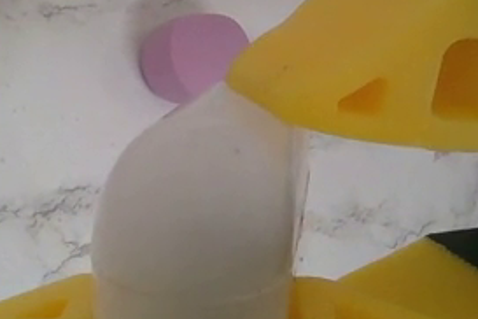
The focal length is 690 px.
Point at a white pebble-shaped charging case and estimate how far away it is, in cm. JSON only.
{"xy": [186, 209], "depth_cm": 6.4}
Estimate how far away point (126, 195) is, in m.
0.07
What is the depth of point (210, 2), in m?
0.36
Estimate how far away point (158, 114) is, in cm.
32.1
